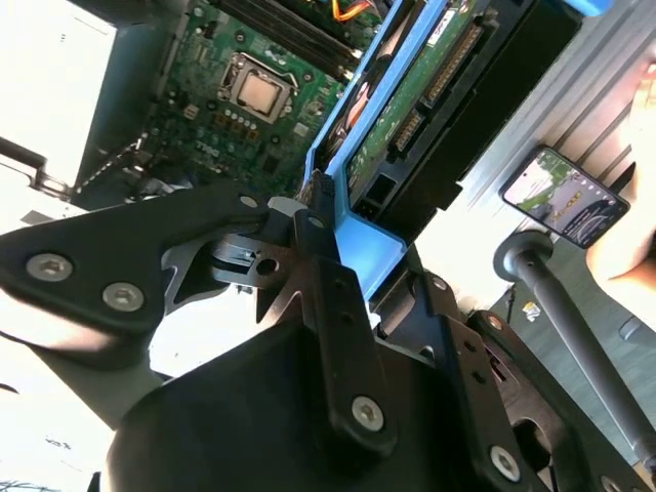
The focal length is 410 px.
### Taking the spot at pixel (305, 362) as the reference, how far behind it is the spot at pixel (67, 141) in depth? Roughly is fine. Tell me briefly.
Roughly 23 cm farther from the camera.

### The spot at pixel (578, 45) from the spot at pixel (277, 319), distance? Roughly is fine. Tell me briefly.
My estimate is 48 cm.

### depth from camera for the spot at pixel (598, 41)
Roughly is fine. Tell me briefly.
Approximately 42 cm.

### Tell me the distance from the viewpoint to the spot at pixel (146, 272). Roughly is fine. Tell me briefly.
Roughly 7 cm from the viewpoint.

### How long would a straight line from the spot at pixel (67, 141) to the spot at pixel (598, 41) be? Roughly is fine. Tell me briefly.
Estimated: 51 cm.

